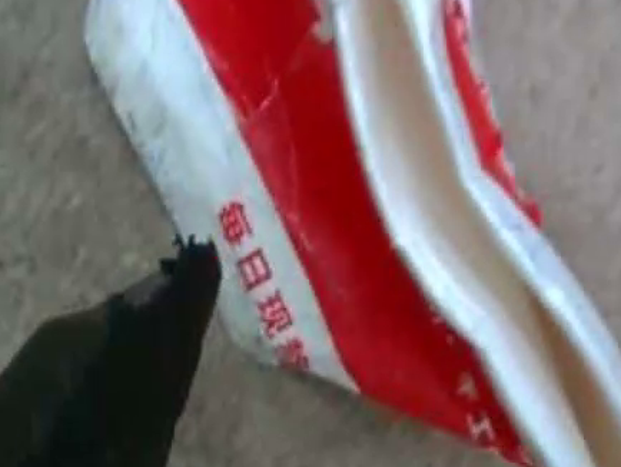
How far from point column 482, row 463 is point column 332, row 189?
(1) 2.7 inches
(2) 4.5 inches
-> 1
What's the depth of point column 492, row 32 in this frame?
(1) 13.5 inches
(2) 7.5 inches
-> 2
From this vantage point, how far off is point column 160, row 68?
(1) 12.1 inches
(2) 6.0 inches
-> 2
Tell me the distance from the camera to point column 395, row 347.
(1) 11.6 inches
(2) 6.1 inches
-> 2
How far is point column 482, row 463 from where the picture was taken?
(1) 6.8 inches
(2) 13.0 inches
-> 1
What distance is point column 375, row 338 from the camera at?
(1) 11.3 inches
(2) 6.1 inches
(3) 3.3 inches
(4) 1.8 inches
-> 2
Which has the larger depth value, point column 332, row 189 or point column 548, row 212?
(1) point column 548, row 212
(2) point column 332, row 189
-> 1
